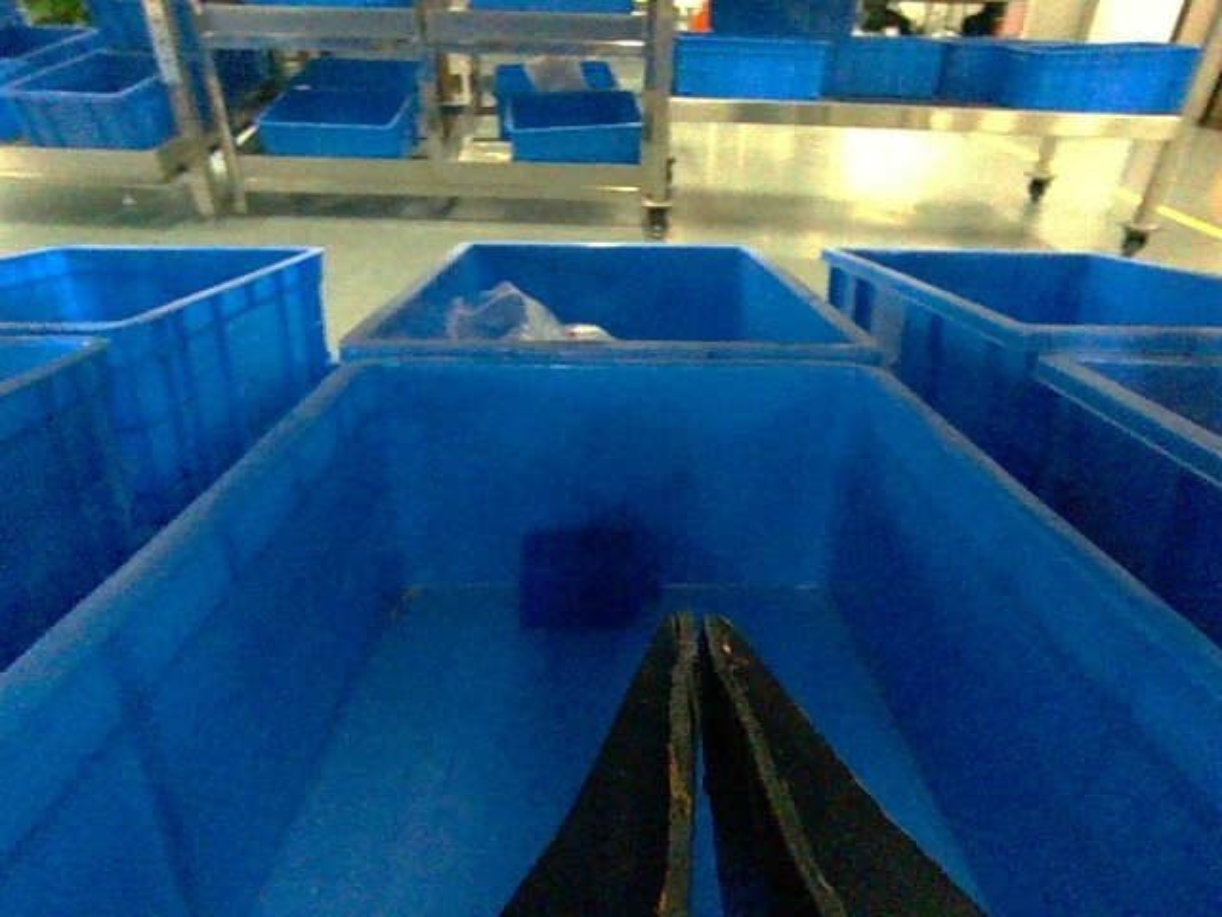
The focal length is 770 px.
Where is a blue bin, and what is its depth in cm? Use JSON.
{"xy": [753, 310], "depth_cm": 82.5}
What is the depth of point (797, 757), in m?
0.074
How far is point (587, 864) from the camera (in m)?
0.062
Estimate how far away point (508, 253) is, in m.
0.905
